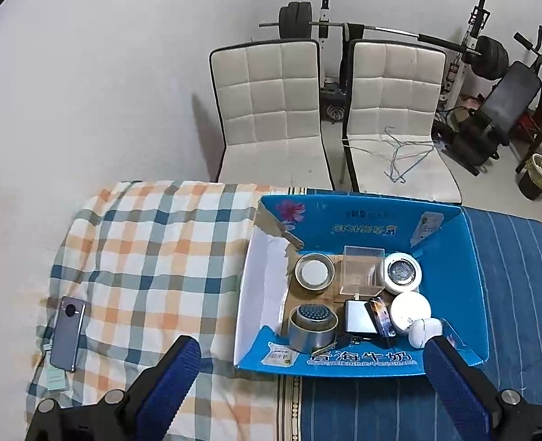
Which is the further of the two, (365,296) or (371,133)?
(371,133)

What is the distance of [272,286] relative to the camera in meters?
0.43

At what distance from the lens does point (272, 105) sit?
3.340 feet

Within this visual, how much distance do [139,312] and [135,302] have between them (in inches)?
0.86

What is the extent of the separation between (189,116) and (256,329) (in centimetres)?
98.1

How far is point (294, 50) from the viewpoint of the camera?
0.86 meters

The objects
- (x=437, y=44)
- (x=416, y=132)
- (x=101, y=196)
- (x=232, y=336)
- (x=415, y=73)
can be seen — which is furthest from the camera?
(x=437, y=44)

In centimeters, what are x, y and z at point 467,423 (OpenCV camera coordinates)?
(5.9, 6.2, 5.3)

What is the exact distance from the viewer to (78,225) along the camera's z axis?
1.773 feet

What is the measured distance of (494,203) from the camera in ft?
4.32

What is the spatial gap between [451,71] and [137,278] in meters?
2.19

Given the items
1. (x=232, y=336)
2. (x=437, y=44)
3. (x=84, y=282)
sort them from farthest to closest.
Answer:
1. (x=437, y=44)
2. (x=84, y=282)
3. (x=232, y=336)

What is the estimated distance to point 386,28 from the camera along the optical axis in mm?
1380

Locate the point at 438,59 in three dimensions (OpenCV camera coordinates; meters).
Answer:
(0.600, -0.646, 0.797)

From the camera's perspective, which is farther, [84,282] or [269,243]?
[84,282]

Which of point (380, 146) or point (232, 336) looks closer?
point (232, 336)

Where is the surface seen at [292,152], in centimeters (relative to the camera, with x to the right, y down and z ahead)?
(7.8, -27.0, 107.8)

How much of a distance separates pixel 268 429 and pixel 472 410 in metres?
0.38

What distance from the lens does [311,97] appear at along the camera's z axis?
38.77 inches

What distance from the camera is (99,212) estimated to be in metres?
0.58

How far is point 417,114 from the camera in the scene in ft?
3.25

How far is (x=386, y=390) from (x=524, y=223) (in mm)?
513

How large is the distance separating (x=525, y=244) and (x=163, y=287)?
0.77 metres
